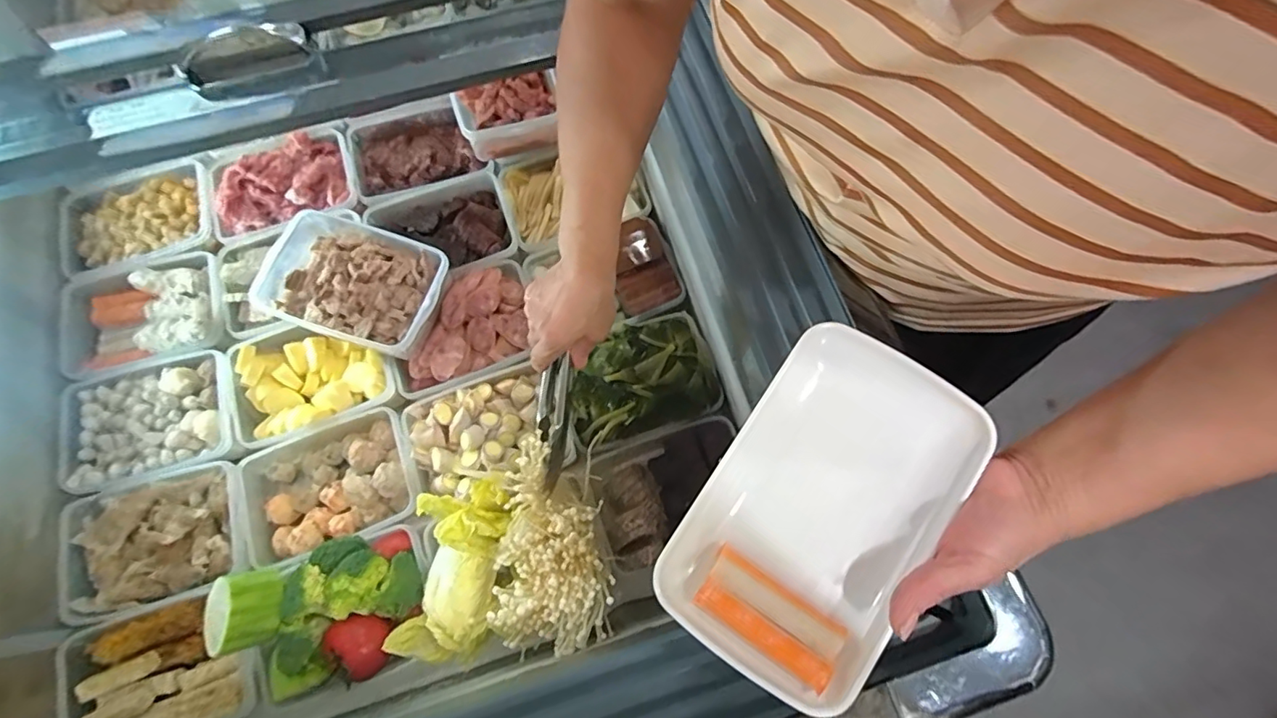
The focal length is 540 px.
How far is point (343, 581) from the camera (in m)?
0.512
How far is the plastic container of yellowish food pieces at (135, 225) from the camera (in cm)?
68.5
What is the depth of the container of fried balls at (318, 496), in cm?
60.4
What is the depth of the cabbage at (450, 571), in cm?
52.7
